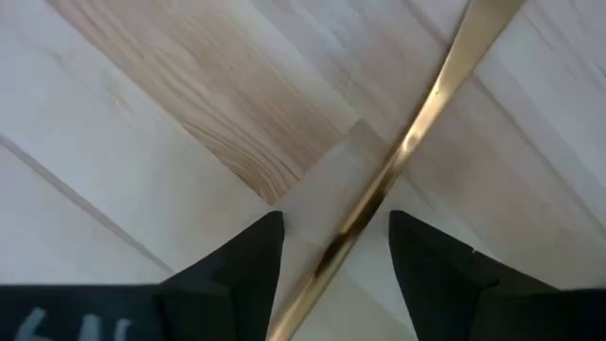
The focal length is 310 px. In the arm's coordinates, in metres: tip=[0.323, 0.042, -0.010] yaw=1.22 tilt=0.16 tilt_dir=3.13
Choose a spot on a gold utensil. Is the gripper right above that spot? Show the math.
Gold utensil: at (490, 19)
Going straight down, the gripper lands at: (336, 222)
Gap right in the image ≈ 0.048 m
Gap up in the image ≈ 0.069 m
Image right, in the arm's axes = (cos(yaw), sin(yaw)) = (cos(1.22), sin(1.22)) = (0.344, 0.939)
Image up, in the arm's axes = (-sin(yaw), cos(yaw)) = (-0.939, 0.344)
Move = gap right · image right + gap up · image up = 0.048 · (0.344, 0.939) + 0.069 · (-0.939, 0.344) = (-0.048, 0.069) m
Goal = tip + move = (0.323, 0.042) + (-0.048, 0.069) = (0.275, 0.111) m
Length of the move = √((-0.048)² + 0.069²) = 0.084 m
Lined up (within 0.02 m)? 0.084 ≥ 0.02, so no
